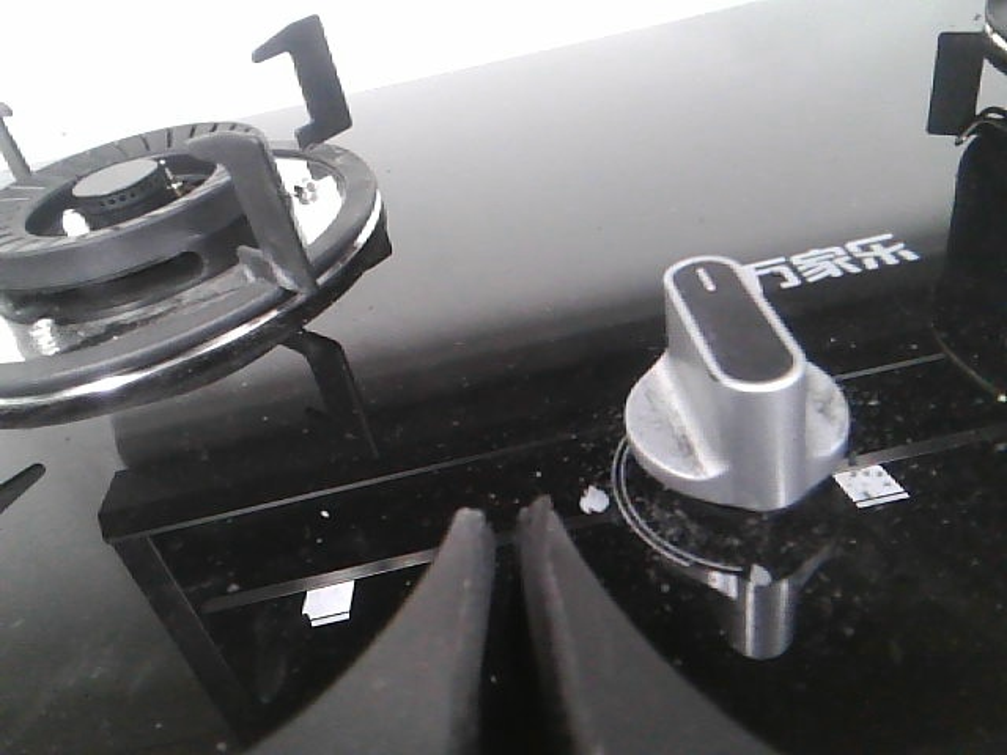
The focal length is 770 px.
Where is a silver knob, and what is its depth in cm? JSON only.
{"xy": [735, 420], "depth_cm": 13.5}
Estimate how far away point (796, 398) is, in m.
0.131
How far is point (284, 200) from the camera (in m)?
0.229
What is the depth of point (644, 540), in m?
0.152
